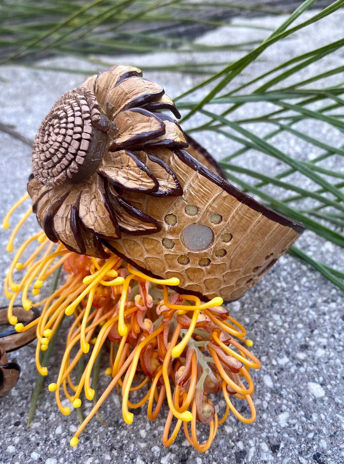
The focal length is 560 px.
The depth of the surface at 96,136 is one hundred ninety millimetres.
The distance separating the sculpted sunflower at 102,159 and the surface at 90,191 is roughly twelve millimetres.
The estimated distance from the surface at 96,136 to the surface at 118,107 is thirteen millimetres.
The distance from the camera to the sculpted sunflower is one hundred ninety-three millimetres.
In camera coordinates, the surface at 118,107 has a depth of one hundred ninety-four millimetres.
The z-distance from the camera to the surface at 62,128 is one hundred eighty-eight millimetres.
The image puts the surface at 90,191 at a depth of one hundred ninety-three millimetres.
